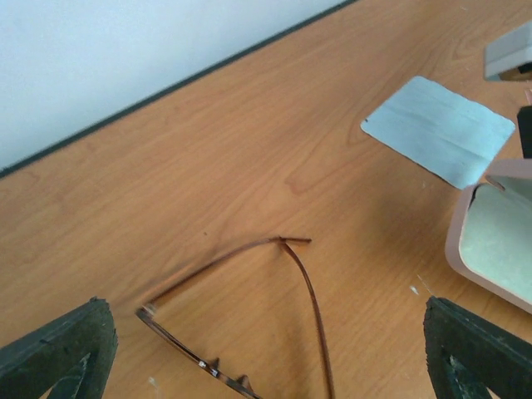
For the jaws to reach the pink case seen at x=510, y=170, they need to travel 6.1 inches to the right, 0.1 inches up and 4.9 inches forward.
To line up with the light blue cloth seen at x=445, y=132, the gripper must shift right.
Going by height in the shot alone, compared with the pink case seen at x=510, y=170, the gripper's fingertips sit lower.
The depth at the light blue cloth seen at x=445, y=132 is 14.6 inches.
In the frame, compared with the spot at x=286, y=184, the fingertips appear lower.
